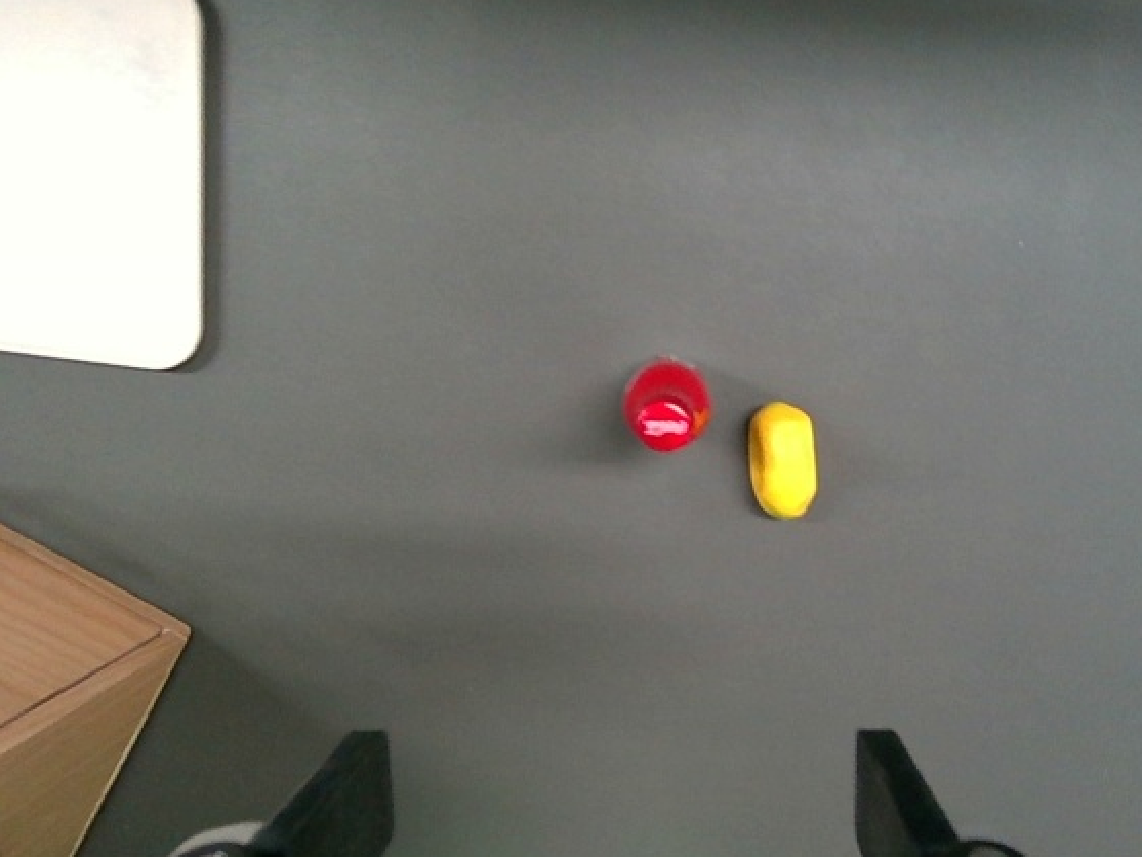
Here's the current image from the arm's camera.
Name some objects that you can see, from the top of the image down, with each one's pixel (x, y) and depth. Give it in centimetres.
red plastic cup: [667, 404], 39.3 cm
yellow toy lemon: [782, 447], 53.4 cm

